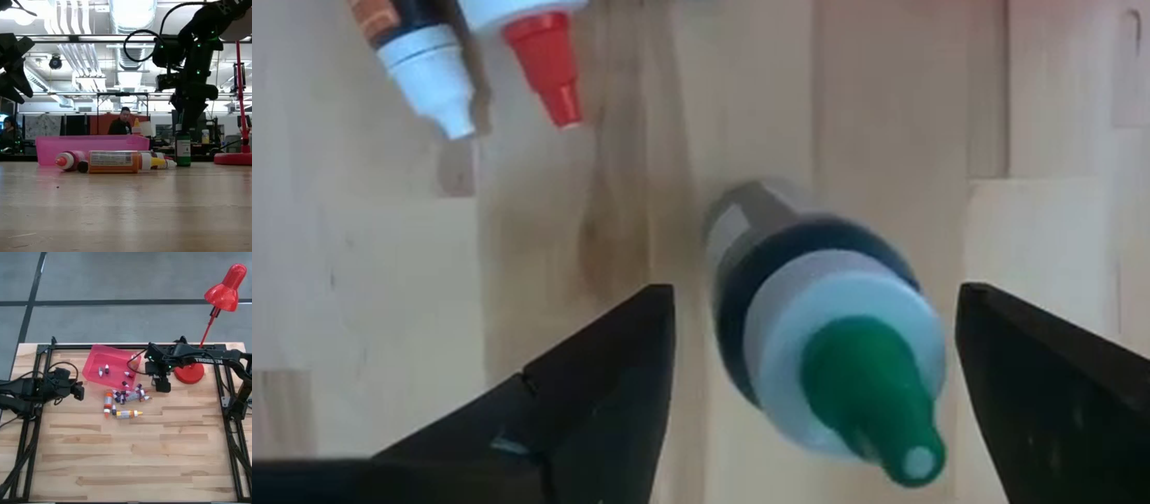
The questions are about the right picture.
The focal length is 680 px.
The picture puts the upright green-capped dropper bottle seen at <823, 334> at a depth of 9.1 centimeters.
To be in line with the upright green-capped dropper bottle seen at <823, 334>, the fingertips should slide 0.3 centimeters to the left.
